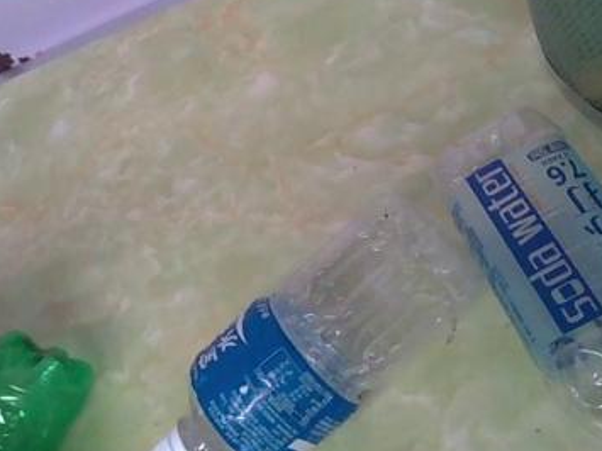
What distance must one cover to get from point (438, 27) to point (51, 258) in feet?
0.962

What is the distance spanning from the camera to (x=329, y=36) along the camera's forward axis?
0.425 m

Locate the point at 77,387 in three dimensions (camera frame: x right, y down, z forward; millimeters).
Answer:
(-121, 88, 357)

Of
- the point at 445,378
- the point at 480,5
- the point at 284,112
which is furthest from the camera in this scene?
the point at 284,112

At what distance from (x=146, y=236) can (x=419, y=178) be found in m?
0.178

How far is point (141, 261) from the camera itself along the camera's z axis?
410mm

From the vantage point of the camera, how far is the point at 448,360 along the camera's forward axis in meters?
0.298

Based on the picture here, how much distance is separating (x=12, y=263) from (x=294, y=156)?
8.78 inches

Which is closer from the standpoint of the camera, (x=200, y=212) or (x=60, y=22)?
(x=200, y=212)

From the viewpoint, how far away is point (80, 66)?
0.541m

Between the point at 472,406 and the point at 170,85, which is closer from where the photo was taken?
the point at 472,406

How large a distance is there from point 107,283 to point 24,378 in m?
0.089

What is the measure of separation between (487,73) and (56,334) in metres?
0.302

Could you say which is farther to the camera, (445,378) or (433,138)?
(433,138)

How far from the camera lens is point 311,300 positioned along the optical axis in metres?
0.273

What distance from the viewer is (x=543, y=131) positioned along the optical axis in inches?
10.49

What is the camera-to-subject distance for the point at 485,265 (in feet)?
0.844

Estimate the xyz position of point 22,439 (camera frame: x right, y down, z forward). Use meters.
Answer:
(-0.143, 0.110, 0.338)

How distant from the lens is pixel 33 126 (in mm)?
533

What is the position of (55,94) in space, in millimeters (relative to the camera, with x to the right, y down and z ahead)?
(-202, -108, 539)

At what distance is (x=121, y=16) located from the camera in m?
0.554

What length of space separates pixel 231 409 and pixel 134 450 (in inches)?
4.44

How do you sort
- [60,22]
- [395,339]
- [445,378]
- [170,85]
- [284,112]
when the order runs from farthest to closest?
[60,22]
[170,85]
[284,112]
[445,378]
[395,339]
